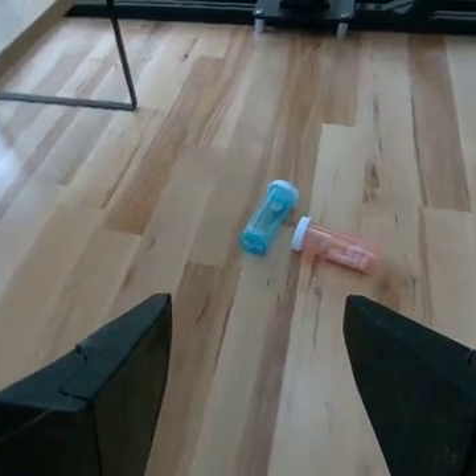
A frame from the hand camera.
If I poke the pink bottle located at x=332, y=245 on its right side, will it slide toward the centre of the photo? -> Yes.
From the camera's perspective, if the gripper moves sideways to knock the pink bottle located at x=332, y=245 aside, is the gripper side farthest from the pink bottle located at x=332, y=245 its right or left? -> Left.
